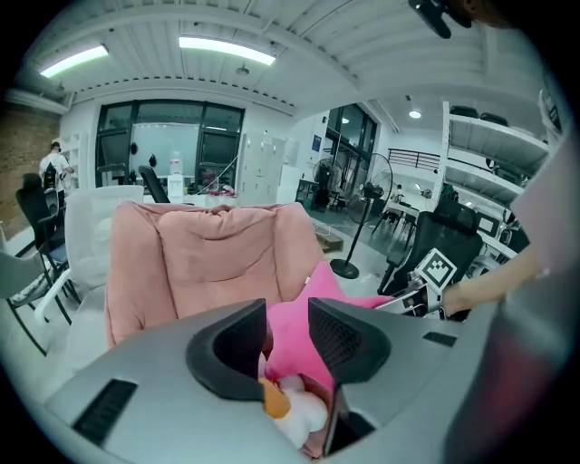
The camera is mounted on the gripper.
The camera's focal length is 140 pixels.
From the viewpoint of this photo, pixel (189, 228) is 0.3 m away.
Pixel (196, 306) appears at a camera distance of 0.3 m.
The photo places pixel (175, 126) at a depth of 1.9 m.
The distance from the camera to pixel (294, 180) minus the distance to pixel (263, 288) comes out to 2.6 m.
